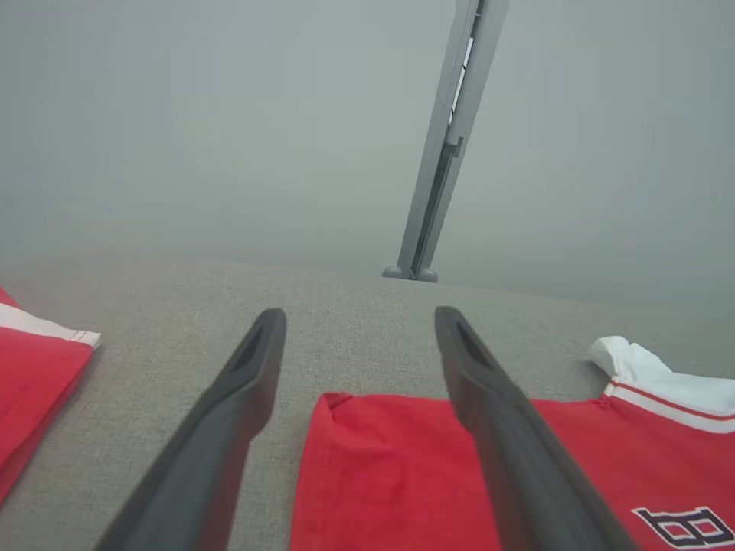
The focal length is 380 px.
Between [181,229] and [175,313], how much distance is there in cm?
43.1

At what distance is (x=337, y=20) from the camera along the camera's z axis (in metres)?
0.559

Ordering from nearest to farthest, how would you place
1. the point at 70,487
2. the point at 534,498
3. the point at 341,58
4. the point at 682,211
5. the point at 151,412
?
the point at 534,498 → the point at 70,487 → the point at 151,412 → the point at 341,58 → the point at 682,211

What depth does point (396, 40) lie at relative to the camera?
1.882ft

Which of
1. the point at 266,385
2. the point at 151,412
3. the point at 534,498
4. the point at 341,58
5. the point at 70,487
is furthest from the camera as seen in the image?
the point at 341,58

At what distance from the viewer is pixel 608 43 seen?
1.909 ft

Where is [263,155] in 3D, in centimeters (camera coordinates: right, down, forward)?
(-17.7, -20.4, 65.0)

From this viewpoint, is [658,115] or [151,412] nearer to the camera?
[151,412]

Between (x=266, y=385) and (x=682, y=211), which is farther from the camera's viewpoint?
(x=682, y=211)

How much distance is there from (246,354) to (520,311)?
0.410 metres

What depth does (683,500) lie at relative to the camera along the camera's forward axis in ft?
0.771

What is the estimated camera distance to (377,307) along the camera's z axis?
1.307 feet

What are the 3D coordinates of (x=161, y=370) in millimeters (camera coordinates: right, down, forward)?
(-153, 71, 275)

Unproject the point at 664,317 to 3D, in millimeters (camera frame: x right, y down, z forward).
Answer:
(424, 59, 520)

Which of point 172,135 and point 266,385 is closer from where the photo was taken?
point 266,385

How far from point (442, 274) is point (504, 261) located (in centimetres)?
12.8

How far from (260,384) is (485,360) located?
0.050 meters

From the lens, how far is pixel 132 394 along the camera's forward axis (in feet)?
0.830

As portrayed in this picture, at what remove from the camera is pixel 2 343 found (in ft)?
0.764

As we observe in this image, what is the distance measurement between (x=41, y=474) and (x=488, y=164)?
0.696 metres

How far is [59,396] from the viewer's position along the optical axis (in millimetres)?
228

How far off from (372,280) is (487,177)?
359 millimetres

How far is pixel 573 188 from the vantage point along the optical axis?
2.289ft
